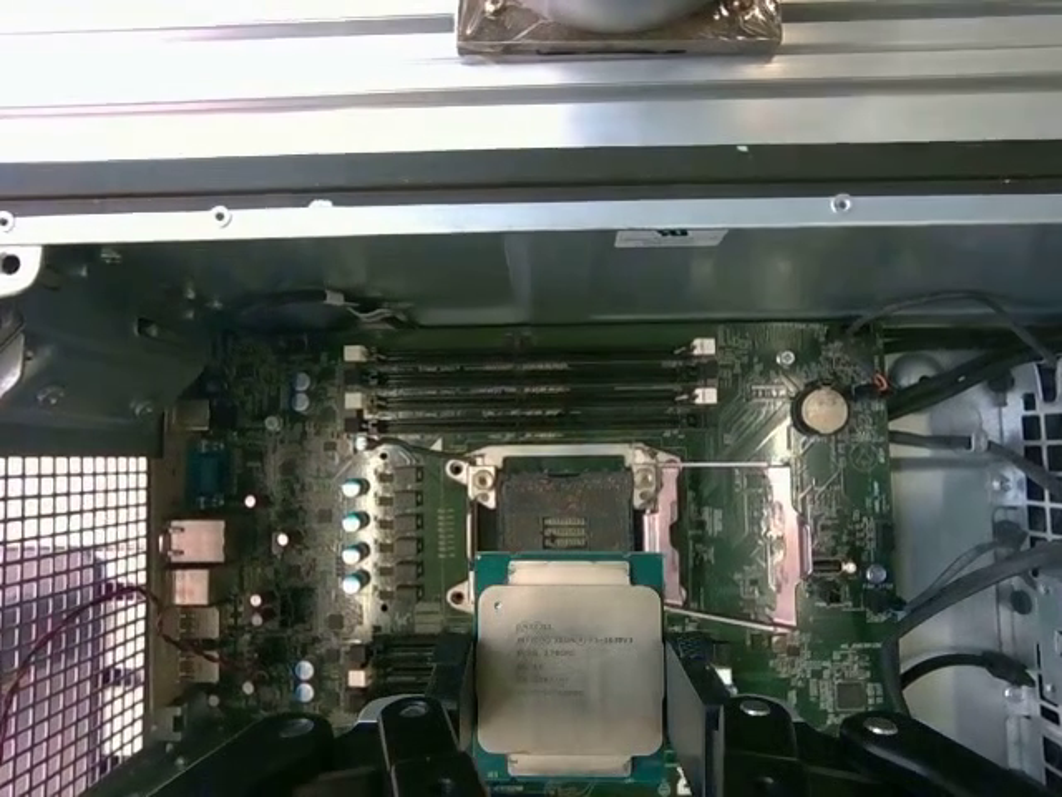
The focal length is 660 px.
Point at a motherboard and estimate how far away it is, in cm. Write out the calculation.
Location: (367, 464)
Opposite edges: (170, 526), (890, 526)
Size in the image = 890 - 170 = 720 px
Physical size ≈ 30.2 cm
Depth = focal length * physical size / size in the image = 660 * 30.2 / 720 = 27.7 cm
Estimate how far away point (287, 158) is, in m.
0.147
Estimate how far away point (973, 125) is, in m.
0.312
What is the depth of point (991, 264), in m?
0.207
